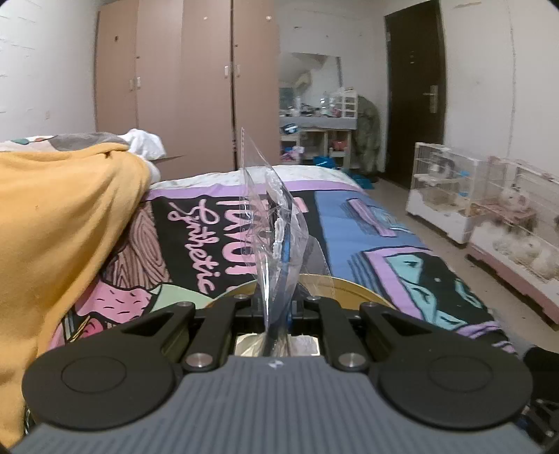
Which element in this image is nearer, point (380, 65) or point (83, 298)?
point (83, 298)

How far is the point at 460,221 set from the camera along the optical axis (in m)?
1.440

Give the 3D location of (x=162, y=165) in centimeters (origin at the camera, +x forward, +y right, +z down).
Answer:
(197.5, -94.3, -48.4)

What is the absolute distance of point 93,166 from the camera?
51.7 centimetres

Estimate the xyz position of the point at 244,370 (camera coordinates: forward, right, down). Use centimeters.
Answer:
(5.7, -0.8, 3.6)

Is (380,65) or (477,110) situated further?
(380,65)

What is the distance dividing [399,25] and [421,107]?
3.272 ft

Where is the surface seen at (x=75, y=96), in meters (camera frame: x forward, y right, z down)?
(1.293, -1.454, -0.923)

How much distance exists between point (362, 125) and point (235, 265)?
2.625 meters

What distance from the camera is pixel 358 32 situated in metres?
2.357

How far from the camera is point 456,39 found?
1.388 meters

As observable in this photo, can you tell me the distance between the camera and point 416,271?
0.461 m

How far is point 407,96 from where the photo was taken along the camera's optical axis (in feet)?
7.247

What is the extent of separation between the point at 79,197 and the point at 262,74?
1.889 m

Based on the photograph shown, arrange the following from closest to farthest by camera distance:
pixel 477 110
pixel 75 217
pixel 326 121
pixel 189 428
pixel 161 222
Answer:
pixel 189 428 → pixel 75 217 → pixel 161 222 → pixel 477 110 → pixel 326 121

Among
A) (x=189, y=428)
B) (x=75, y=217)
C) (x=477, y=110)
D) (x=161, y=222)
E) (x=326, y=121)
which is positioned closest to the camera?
(x=189, y=428)

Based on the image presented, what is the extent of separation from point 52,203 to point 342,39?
122.67 inches

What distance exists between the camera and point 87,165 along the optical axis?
1.681ft

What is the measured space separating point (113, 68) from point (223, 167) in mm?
1320

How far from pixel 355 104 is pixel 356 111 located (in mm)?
79

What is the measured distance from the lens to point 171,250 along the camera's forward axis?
549mm

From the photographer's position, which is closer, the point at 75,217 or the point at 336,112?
the point at 75,217

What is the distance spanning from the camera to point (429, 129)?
2.029 metres
